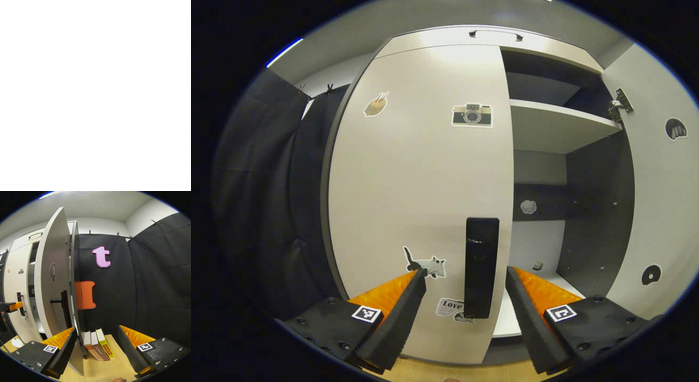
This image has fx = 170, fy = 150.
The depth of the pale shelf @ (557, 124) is 9.6 inches.
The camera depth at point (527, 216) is 17.0 inches.
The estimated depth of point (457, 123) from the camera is 7.5 inches.
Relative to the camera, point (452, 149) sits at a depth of 7.5 inches.
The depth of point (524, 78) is 11.8 inches.
